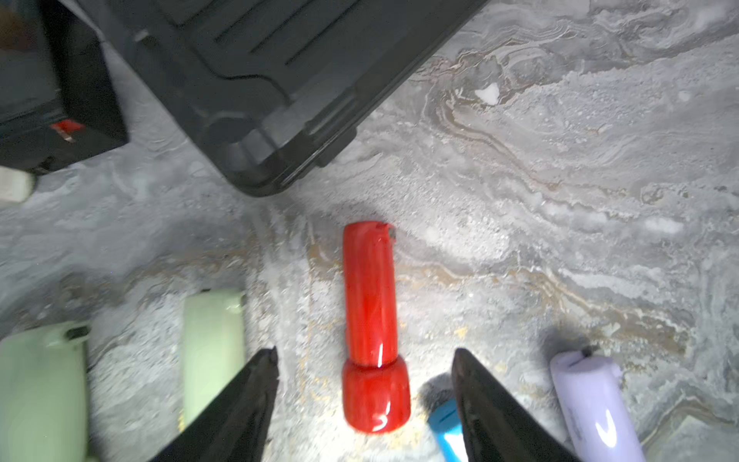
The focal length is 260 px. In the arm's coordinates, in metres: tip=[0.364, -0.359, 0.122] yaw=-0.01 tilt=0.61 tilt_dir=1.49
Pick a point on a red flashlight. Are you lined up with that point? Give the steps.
Red flashlight: at (370, 312)
Where the gripper would land if lowered vertically: (358, 318)
Error right in the picture ≈ 0.008 m
Error up in the picture ≈ 0.003 m
Picture right, in the arm's axes = (cos(yaw), sin(yaw)) = (cos(-0.01), sin(-0.01)) = (1.000, -0.010)
Picture up, in the arm's axes = (-sin(yaw), cos(yaw)) = (0.010, 1.000)
Move = error right × picture right + error up × picture up = 0.008 × (1.000, -0.010) + 0.003 × (0.010, 1.000) = (0.008, 0.003) m
New position = tip + move = (0.364, -0.359) + (0.008, 0.003) = (0.372, -0.356) m
Length of the move = √(0.008² + 0.003²) = 0.009 m
Lined up (within 0.02 m)? 0.009 < 0.02, so yes
